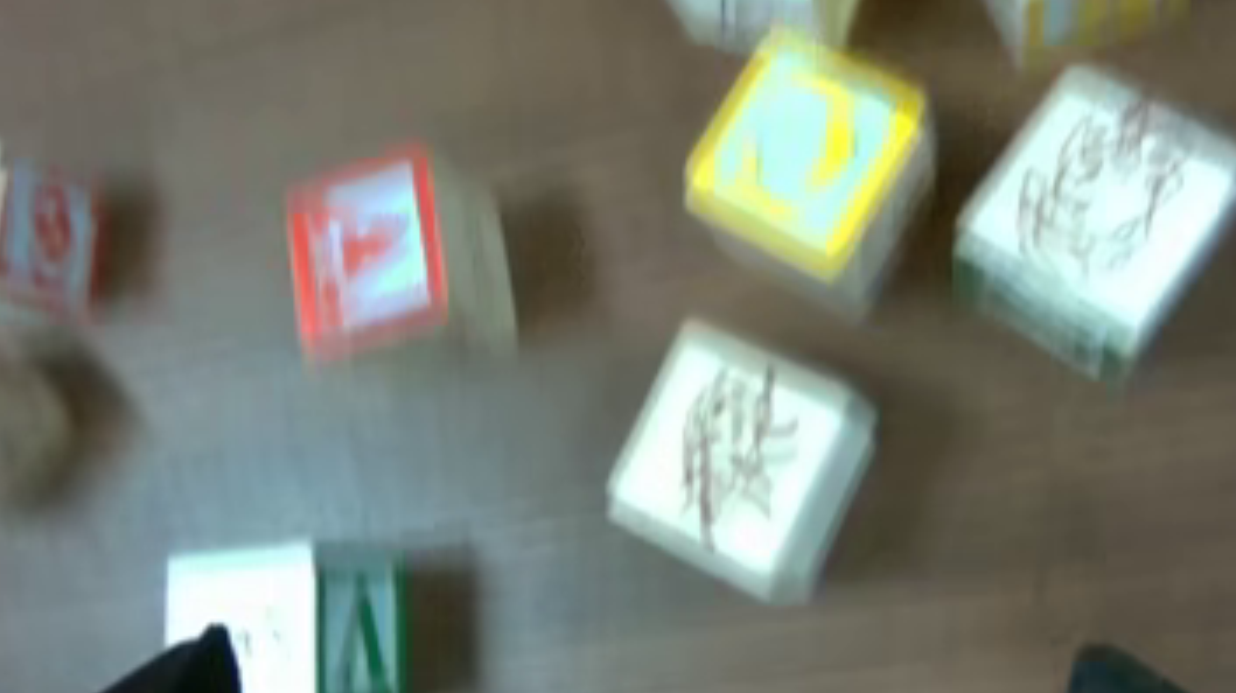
### Measure the width of the pale cube near [754, 435] from the image.
3.5 cm

